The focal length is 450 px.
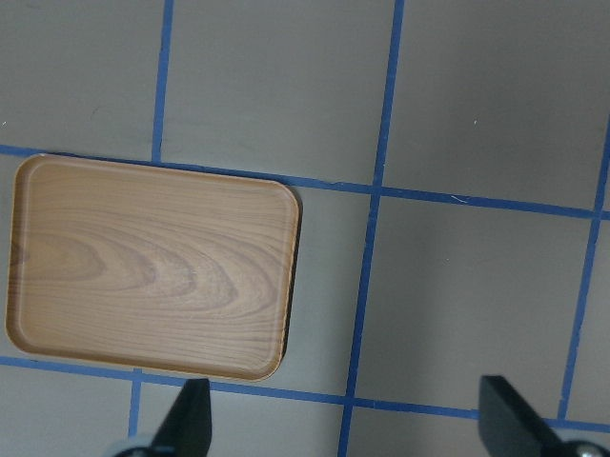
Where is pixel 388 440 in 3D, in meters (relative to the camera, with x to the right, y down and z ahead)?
(0.086, 0.241, 0.506)

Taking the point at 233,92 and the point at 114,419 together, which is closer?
the point at 233,92

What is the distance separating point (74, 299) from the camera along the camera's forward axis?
1.614 feet

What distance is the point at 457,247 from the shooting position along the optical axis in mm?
487

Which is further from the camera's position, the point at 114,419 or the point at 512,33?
the point at 114,419

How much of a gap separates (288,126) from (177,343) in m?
0.268

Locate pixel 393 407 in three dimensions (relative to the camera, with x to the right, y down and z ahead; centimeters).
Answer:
(9.1, 20.1, 50.1)

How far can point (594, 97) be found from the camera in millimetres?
472

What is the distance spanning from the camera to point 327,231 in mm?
487

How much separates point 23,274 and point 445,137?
48.4 cm

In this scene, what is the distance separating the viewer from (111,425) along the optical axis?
20.00 inches

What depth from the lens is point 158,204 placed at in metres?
0.484

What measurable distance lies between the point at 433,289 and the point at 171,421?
0.411 m

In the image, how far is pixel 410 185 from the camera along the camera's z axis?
1.581ft

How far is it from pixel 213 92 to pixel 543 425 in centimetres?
44.4

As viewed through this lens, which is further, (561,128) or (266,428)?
(266,428)

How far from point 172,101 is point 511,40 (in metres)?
0.364

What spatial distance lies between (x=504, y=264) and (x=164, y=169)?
38.4 cm

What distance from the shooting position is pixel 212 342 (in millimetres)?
496

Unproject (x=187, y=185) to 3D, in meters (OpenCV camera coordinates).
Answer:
(-0.135, -0.047, 0.482)

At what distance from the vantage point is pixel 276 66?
47.3 centimetres
